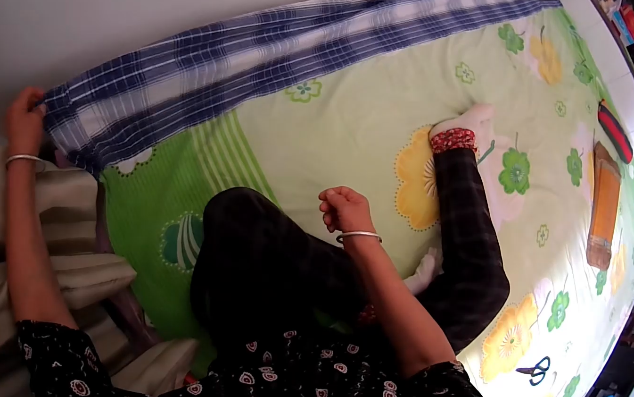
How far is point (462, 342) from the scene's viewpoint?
1.451 ft

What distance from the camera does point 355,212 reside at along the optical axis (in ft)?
1.388

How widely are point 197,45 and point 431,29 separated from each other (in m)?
0.646

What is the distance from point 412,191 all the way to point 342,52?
0.367m

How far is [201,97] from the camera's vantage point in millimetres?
520

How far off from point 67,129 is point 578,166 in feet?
4.871

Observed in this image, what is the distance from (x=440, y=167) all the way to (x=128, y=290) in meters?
0.726

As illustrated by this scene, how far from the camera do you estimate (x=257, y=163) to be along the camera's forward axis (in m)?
0.569

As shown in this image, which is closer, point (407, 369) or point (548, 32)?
point (407, 369)

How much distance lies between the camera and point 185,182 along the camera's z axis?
53.5 cm

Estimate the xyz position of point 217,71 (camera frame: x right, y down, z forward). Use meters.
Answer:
(-0.181, -0.225, 0.467)

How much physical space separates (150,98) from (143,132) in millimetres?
77

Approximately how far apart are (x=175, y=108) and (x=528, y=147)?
95.8 centimetres

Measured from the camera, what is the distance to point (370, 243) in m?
0.403

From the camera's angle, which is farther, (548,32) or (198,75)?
(548,32)

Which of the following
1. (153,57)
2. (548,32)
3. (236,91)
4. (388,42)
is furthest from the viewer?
(548,32)

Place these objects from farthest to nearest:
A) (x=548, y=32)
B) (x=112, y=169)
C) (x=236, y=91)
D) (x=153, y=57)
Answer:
(x=548, y=32) > (x=236, y=91) > (x=112, y=169) > (x=153, y=57)

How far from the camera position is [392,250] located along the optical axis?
1.999 feet

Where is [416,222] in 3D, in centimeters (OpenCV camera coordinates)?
(22.3, 5.6, 62.7)

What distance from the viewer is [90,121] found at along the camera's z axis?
1.140 feet

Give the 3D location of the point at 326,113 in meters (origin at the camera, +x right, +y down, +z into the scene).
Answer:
(0.021, -0.179, 0.600)

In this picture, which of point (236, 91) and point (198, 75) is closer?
point (198, 75)

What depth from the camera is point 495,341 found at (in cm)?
64.1
